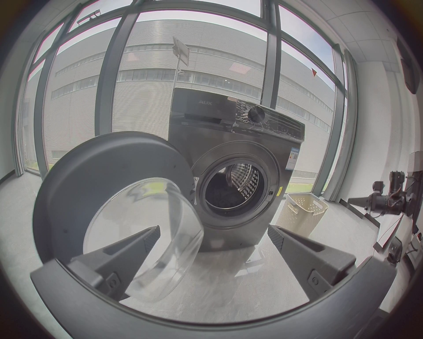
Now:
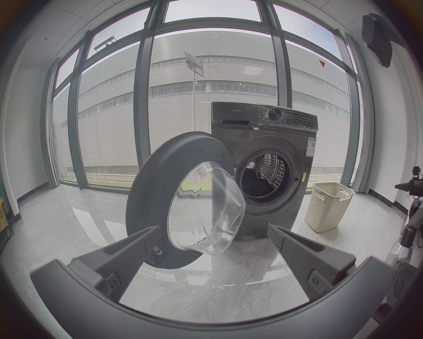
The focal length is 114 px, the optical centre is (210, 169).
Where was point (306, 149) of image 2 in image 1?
[287, 161]
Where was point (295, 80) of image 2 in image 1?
[283, 82]
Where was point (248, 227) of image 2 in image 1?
[213, 240]
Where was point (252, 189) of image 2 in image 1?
[219, 199]
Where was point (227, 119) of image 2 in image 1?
[192, 114]
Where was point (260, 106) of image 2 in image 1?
[238, 101]
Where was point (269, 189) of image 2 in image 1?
[239, 200]
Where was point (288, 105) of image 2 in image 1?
[271, 108]
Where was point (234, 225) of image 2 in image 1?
[188, 256]
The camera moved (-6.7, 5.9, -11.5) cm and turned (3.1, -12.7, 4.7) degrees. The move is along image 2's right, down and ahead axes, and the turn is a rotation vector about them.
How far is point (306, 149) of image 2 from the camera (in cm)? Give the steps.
Same point in image 1: (287, 161)
Lens distortion: too large to triangulate
Depth by eye ≈ 50.0 cm
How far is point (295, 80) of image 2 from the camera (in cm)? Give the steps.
Same point in image 1: (283, 82)
Lens distortion: too large to triangulate
Depth by eye ≈ 86.8 cm
